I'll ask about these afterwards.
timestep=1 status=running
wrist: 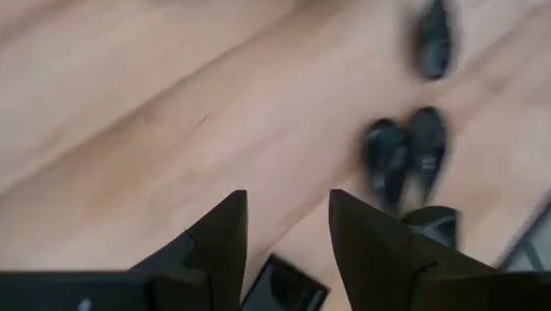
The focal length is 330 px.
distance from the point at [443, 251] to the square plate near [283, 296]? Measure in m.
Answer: 0.203 meters.
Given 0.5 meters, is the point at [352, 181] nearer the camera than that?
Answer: Yep.
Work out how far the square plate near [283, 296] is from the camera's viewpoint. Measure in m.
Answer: 0.248 meters.
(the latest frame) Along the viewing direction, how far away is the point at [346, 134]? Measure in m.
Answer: 0.284 meters.
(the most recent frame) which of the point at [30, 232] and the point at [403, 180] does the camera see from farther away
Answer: The point at [403, 180].
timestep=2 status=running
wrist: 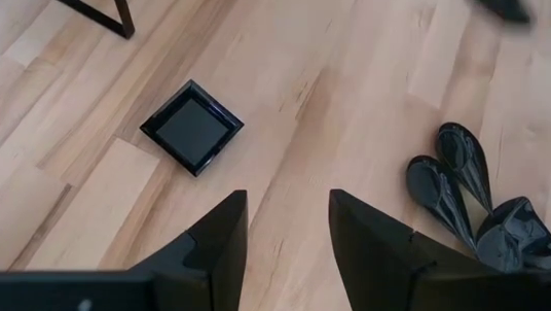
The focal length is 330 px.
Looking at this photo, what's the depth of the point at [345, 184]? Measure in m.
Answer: 0.313 meters.
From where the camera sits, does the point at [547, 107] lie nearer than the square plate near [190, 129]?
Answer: Nope.
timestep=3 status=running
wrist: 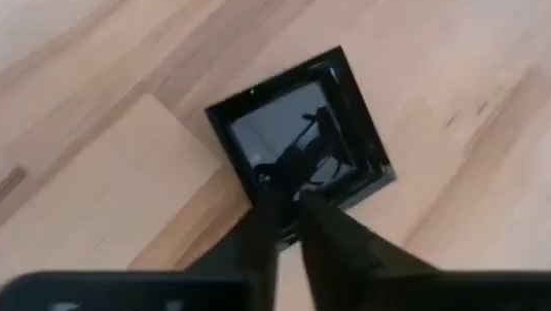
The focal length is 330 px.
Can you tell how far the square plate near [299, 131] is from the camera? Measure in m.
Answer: 0.133 meters.
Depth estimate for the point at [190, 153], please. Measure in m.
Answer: 0.133 meters.
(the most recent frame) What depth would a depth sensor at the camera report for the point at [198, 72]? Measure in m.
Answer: 0.133 meters.
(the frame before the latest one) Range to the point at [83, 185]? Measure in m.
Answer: 0.258 meters.
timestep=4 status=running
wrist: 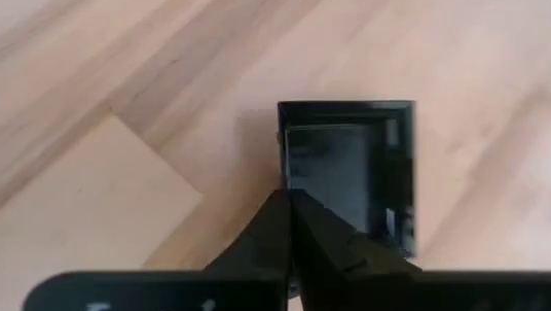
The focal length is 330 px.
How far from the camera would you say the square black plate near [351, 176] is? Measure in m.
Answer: 0.125 meters.
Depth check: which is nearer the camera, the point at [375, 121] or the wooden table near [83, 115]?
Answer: The wooden table near [83, 115].
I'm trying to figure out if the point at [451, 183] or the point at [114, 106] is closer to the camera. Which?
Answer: The point at [114, 106].
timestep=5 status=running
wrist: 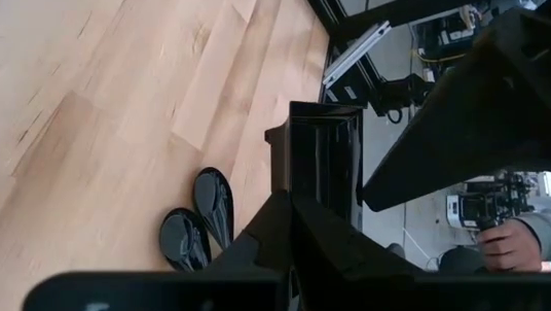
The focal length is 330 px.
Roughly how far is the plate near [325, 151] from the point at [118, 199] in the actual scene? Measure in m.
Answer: 0.200 meters.
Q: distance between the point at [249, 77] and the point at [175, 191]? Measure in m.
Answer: 0.180 meters.
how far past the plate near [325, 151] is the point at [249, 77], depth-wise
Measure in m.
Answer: 0.285 meters.
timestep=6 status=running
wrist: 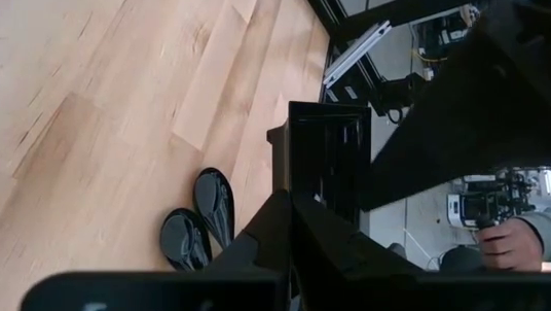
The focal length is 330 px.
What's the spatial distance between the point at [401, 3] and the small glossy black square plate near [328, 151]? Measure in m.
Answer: 0.522 meters.
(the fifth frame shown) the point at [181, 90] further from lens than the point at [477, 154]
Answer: Yep.
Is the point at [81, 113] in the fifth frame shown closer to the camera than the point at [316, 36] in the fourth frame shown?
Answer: Nope.
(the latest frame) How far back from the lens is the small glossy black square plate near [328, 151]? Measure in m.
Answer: 0.133 meters.
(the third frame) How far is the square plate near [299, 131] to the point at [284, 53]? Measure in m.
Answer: 0.038 meters.
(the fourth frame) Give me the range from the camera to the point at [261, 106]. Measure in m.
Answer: 0.121 meters.
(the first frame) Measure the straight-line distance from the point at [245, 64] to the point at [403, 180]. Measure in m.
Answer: 0.165 meters.
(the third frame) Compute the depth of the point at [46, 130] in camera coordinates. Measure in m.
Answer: 0.116 meters.
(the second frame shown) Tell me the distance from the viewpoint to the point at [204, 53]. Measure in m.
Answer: 0.314 meters.
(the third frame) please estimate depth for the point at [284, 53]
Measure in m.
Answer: 0.145 meters.
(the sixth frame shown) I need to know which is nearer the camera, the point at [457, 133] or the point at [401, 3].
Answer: The point at [457, 133].
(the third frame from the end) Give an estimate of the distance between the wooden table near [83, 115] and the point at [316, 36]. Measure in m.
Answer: 0.086 meters.
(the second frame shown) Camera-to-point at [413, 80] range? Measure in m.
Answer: 0.365 meters.
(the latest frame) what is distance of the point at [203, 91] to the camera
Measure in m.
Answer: 0.349 meters.
